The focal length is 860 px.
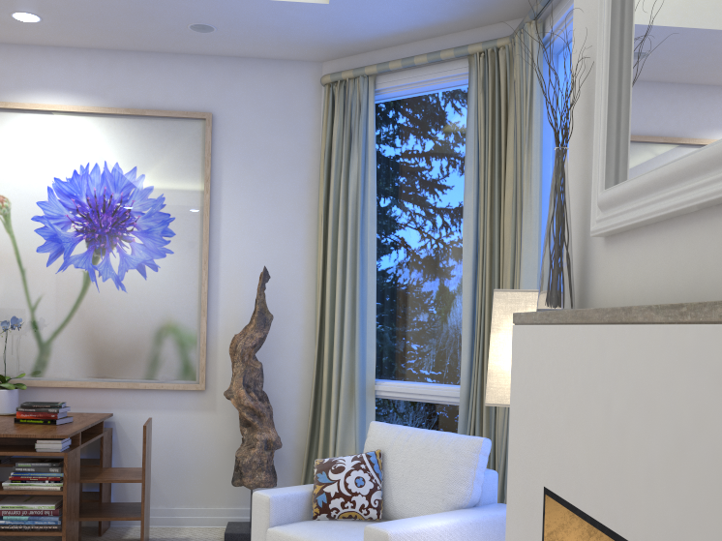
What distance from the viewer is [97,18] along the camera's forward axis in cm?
417

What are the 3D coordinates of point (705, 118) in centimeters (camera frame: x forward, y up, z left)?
(129, 22, -51)

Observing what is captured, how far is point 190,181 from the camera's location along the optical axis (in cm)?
460

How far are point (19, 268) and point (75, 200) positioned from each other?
0.45 m

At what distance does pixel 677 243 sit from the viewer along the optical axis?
1.37 meters

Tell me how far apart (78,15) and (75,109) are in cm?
57

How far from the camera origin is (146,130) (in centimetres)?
460

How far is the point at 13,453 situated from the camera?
3.57 m

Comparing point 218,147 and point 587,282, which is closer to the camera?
point 587,282

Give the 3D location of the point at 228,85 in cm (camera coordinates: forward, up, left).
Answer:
(466, 97, 70)

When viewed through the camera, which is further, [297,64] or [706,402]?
[297,64]

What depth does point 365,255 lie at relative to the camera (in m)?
4.37

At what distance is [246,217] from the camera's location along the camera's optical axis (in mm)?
4620

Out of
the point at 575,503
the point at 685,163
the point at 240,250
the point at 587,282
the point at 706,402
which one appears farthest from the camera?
the point at 240,250

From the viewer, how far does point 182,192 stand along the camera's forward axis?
4590mm

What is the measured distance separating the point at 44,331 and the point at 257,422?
123 cm

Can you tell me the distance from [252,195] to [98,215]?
0.81 meters

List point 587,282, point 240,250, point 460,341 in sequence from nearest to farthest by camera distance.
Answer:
1. point 587,282
2. point 460,341
3. point 240,250

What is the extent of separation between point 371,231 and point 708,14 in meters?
3.12

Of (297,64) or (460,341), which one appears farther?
(297,64)

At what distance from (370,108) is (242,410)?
1655 mm

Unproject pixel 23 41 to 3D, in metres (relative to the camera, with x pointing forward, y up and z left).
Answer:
(4.53, 1.16, 1.72)

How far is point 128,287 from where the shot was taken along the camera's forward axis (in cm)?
454
